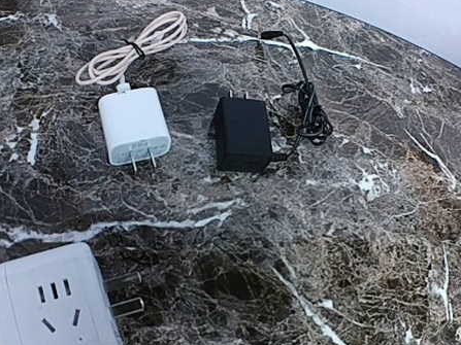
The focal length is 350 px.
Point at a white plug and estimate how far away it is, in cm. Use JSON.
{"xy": [51, 316], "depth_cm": 13.5}
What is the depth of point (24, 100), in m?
0.22
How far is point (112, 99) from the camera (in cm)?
21.2
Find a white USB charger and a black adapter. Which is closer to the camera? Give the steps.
White USB charger: at (135, 131), depth ≈ 20.9 cm
Black adapter: at (240, 116), depth ≈ 23.8 cm
Comparison: 20.9 < 23.8
Closer to the camera: white USB charger
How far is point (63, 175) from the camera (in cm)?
21.2
